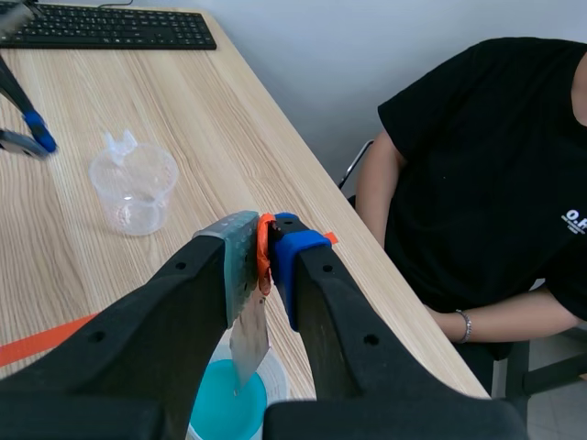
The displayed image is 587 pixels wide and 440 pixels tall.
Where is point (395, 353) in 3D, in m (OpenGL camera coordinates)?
(0.017, -0.024, -0.063)

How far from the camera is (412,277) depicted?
2.298ft

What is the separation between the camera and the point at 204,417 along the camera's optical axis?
1.149 ft

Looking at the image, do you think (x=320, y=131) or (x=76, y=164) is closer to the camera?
(x=76, y=164)

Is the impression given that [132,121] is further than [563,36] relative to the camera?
No

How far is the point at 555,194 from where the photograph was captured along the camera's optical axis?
1.823ft

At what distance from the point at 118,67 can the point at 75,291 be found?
1.415 feet

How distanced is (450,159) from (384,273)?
10.33 inches

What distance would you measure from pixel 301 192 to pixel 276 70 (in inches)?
18.67

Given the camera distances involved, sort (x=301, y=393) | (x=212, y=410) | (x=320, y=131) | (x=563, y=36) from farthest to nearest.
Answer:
(x=320, y=131) → (x=563, y=36) → (x=301, y=393) → (x=212, y=410)

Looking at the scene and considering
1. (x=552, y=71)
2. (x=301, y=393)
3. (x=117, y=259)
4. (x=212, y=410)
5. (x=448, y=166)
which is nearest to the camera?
(x=212, y=410)

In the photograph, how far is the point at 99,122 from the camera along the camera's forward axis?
0.548 meters

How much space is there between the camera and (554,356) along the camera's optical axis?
1.373m

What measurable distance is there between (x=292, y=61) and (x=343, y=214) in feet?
1.631

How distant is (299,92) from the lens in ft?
3.095

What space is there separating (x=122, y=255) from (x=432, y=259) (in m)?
0.527

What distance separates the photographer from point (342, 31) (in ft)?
2.669

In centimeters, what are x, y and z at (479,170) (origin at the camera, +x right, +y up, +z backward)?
(30.8, 8.1, -61.2)

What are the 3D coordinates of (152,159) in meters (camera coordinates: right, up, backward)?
(-0.183, 0.072, -0.447)

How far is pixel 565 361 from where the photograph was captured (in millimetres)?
1097

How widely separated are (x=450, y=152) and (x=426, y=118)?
8.2 centimetres

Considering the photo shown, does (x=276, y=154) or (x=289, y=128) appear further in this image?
(x=289, y=128)

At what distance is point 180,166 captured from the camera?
544 millimetres
